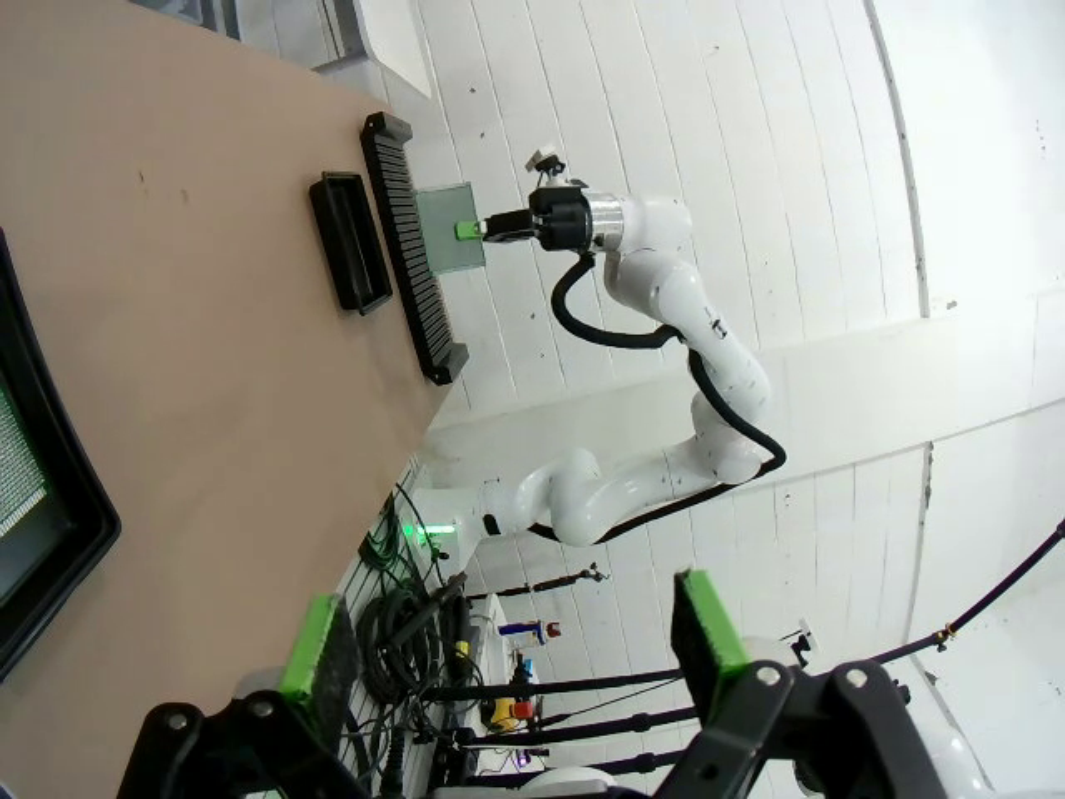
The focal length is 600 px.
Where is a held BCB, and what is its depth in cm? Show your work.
Pixel: (440, 227)
Opposite edges: (442, 186), (458, 270)
Size in the image = √((458 - 442)² + (270 - 186)²) = 86 px
Physical size ≈ 11.9 cm
Depth = focal length · physical size / size in the image = 600 · 11.9 / 86 = 83.0 cm
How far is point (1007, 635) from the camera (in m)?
2.619
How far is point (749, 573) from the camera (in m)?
2.558
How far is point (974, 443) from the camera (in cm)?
231.4
